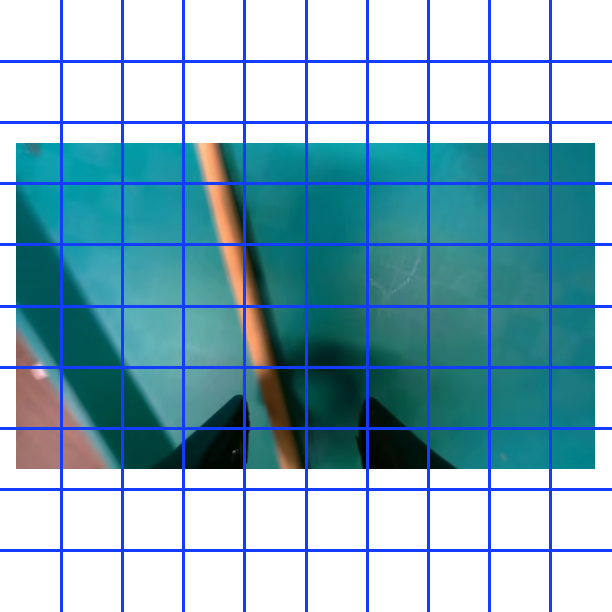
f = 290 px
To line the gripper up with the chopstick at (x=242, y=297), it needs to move 2.0 cm to the left.
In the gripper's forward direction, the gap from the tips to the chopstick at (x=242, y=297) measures 1.9 cm.
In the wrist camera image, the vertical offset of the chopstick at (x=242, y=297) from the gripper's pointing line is 3.2 cm up.
